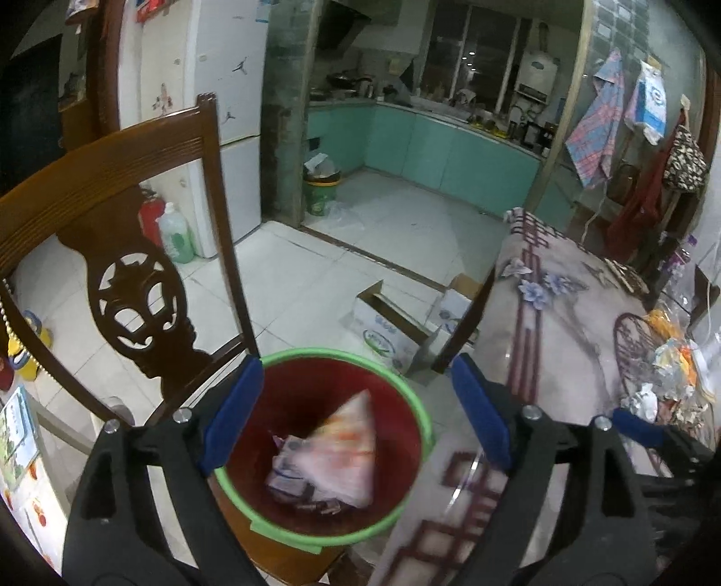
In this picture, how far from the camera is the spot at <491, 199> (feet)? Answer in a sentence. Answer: The spot at <491, 199> has a depth from the camera of 7.6 feet.
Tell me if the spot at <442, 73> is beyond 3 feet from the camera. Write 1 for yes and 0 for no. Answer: 1
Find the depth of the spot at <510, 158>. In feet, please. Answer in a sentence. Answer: The image puts the spot at <510, 158> at a depth of 6.6 feet.
